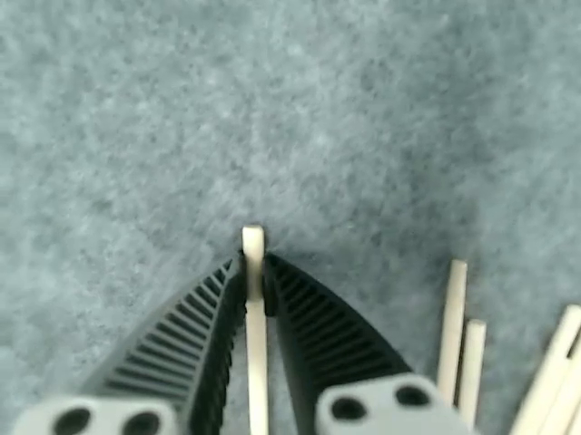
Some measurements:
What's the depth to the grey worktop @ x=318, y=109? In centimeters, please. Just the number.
11.2
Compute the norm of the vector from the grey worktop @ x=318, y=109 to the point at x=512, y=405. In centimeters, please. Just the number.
13.3
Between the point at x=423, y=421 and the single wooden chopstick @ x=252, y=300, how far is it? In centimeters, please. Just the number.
6.5
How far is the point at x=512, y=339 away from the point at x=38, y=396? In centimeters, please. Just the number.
15.7
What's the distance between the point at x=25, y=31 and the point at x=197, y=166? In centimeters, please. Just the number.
5.0
